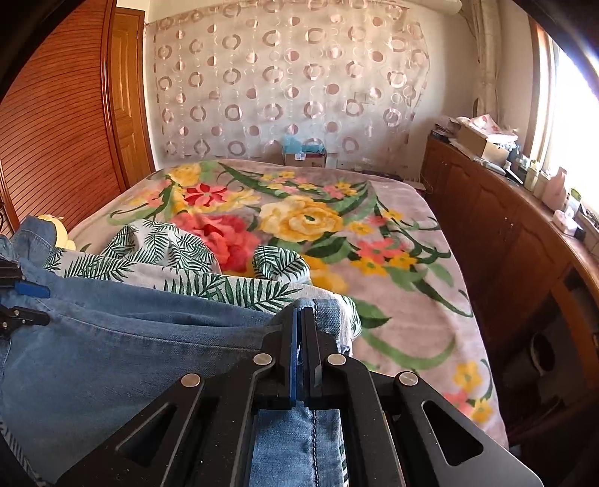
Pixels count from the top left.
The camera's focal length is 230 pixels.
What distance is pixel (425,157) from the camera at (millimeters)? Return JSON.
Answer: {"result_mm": 1526}
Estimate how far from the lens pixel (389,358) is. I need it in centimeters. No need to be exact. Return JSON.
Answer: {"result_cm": 41}
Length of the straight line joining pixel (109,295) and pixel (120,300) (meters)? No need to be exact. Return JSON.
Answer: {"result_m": 0.02}
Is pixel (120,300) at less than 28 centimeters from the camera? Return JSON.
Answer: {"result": true}
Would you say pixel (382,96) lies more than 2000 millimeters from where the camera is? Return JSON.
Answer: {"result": false}
